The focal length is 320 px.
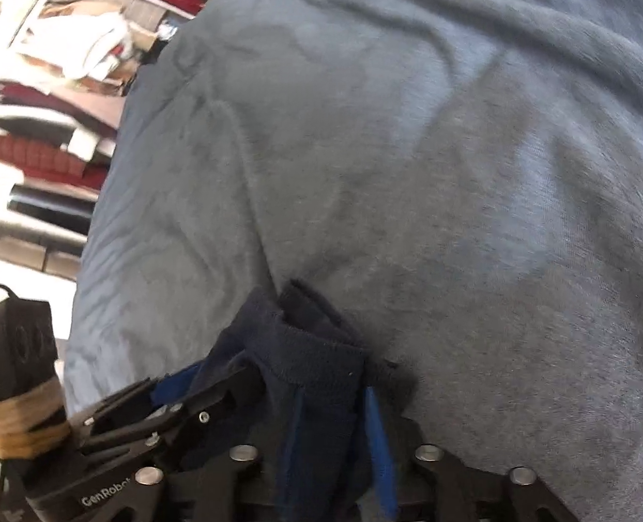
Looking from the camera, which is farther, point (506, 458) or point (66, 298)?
point (66, 298)

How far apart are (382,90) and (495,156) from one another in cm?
8.4

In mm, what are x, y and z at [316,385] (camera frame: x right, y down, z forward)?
(-3, 52, 127)

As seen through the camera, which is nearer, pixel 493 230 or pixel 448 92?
pixel 493 230

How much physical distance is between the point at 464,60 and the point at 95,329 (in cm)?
75.3

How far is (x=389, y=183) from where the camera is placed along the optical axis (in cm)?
14.2

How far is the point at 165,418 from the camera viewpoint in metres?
0.111

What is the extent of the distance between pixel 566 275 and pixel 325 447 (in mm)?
118

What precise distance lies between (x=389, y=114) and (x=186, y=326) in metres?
0.219

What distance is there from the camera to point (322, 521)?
110 millimetres

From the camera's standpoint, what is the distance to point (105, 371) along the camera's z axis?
436mm

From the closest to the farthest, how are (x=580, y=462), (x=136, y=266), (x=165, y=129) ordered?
1. (x=580, y=462)
2. (x=136, y=266)
3. (x=165, y=129)

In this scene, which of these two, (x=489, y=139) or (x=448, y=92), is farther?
(x=448, y=92)

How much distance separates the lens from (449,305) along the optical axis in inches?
4.24

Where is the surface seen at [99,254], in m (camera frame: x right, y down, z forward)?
(-0.584, -0.039, 0.694)

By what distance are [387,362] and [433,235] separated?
5.3 cm

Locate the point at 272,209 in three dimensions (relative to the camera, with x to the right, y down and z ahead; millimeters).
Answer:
(-29, -31, 189)

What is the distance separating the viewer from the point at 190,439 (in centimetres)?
11.0

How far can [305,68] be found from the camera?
223 mm

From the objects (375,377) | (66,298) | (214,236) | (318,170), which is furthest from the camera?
(66,298)

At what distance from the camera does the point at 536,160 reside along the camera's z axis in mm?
93

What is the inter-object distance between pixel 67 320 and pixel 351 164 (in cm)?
206.6

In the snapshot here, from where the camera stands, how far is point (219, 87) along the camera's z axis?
32.2cm
